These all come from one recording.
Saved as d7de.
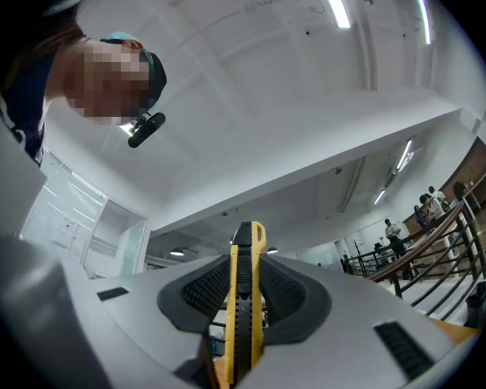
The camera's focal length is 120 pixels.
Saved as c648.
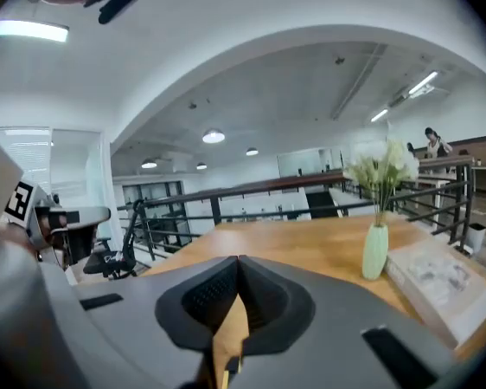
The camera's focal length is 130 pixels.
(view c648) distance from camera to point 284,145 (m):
6.21
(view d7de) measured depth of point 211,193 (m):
1.83
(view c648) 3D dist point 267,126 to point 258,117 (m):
1.11
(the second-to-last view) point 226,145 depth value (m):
2.51
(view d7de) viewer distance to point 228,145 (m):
2.45
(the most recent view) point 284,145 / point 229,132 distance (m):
2.77
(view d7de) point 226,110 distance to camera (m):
2.09
